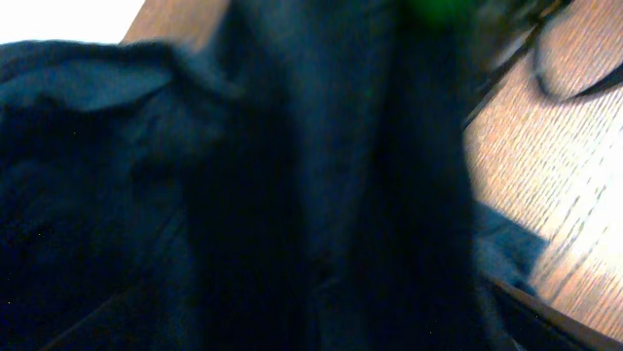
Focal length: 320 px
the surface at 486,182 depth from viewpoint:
0.211 m
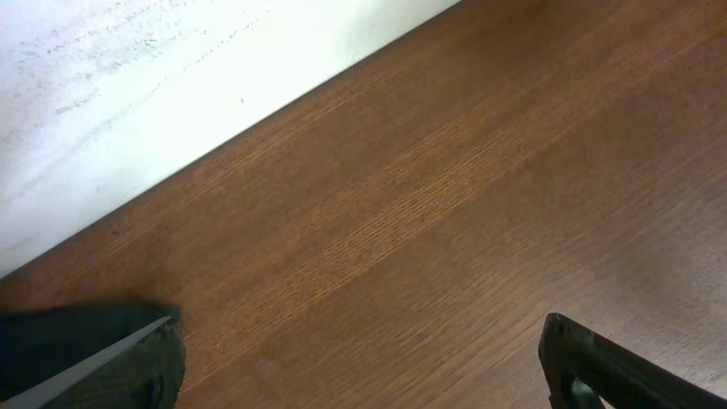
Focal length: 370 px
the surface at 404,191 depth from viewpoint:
0.288 m
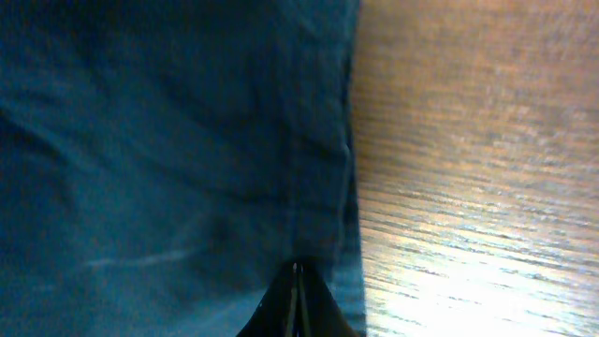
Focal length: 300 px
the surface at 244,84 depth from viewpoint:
0.097 m
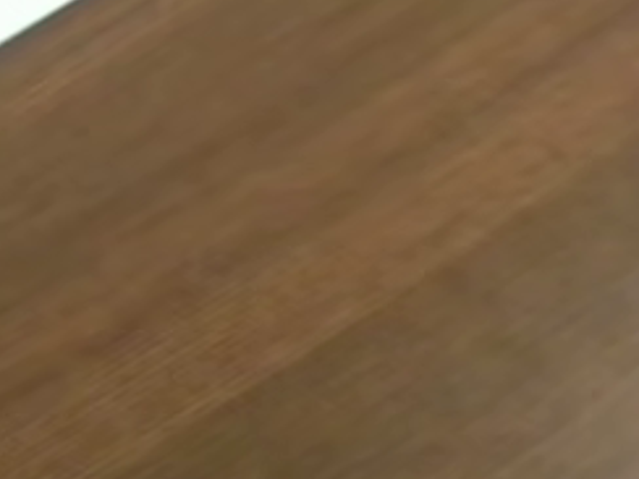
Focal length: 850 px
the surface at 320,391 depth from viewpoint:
0.273 m
